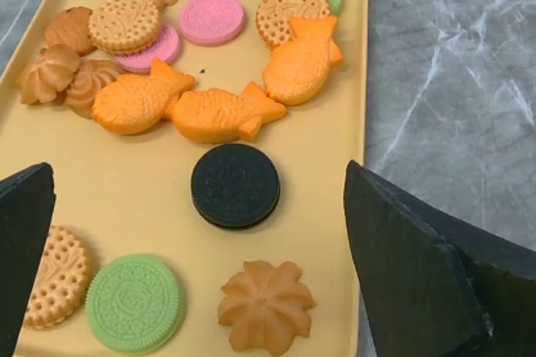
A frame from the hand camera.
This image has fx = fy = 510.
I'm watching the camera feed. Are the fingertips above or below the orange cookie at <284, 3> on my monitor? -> The fingertips appear below the orange cookie at <284, 3> in the picture.
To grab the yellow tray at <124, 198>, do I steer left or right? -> Left, judging by the image.
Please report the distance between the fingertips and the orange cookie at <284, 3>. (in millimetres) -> 203 mm.
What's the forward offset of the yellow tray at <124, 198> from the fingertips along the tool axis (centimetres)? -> The yellow tray at <124, 198>: 5.9 cm.
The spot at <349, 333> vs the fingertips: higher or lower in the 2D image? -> The spot at <349, 333> is lower in the 2D image.
